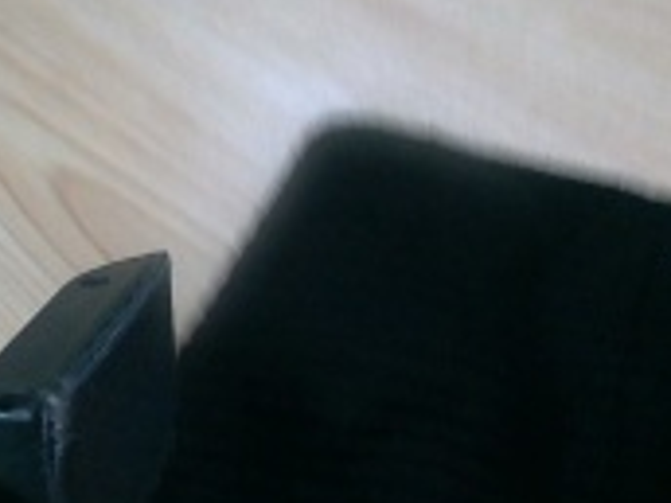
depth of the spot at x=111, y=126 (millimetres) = 174
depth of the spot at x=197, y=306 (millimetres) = 147
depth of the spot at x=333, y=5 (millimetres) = 188
